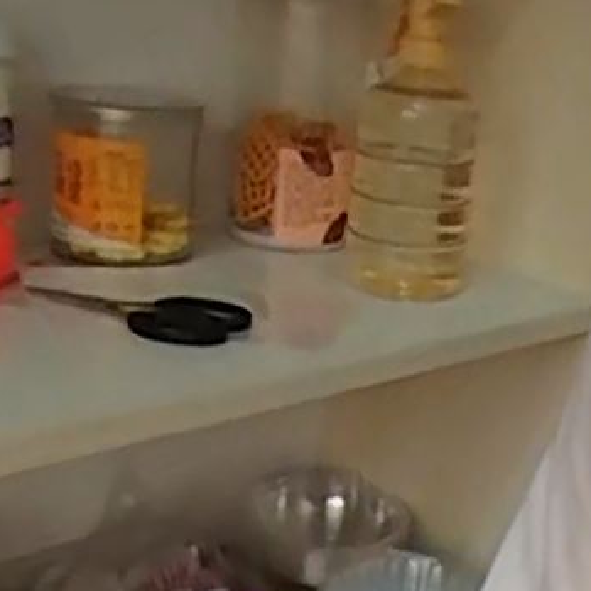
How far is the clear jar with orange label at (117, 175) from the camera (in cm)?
63.8
